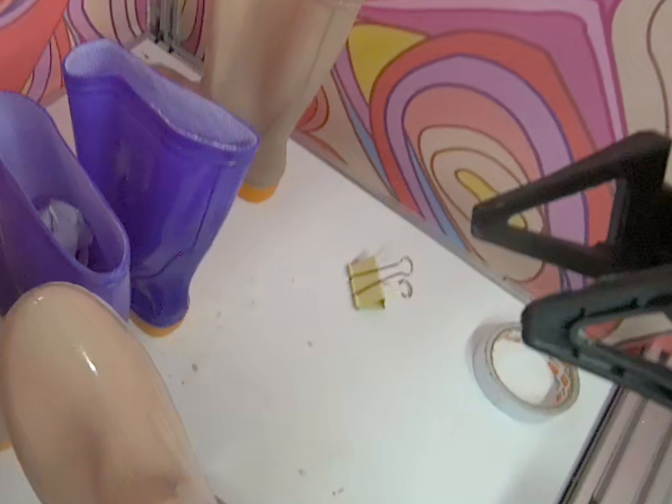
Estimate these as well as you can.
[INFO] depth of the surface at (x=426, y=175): 79cm
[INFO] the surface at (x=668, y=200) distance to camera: 30cm
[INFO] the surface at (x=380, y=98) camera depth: 76cm
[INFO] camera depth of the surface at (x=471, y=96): 69cm
